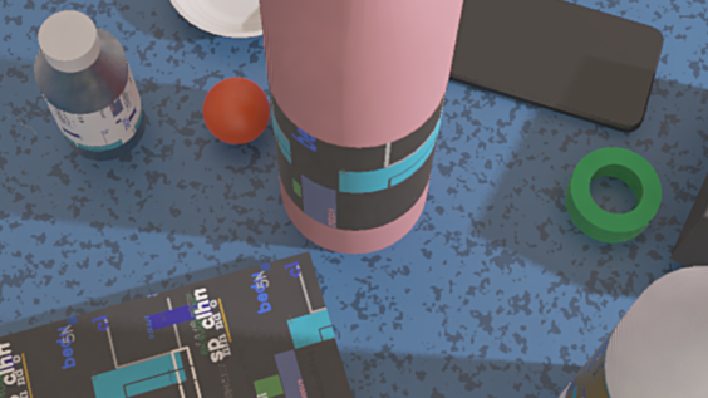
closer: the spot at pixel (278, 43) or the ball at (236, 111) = The spot at pixel (278, 43).
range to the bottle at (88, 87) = 64.9 cm.
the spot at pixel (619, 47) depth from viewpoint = 75.0 cm.
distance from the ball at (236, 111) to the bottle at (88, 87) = 9.0 cm.
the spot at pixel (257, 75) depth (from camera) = 74.8 cm.
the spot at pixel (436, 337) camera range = 68.8 cm.
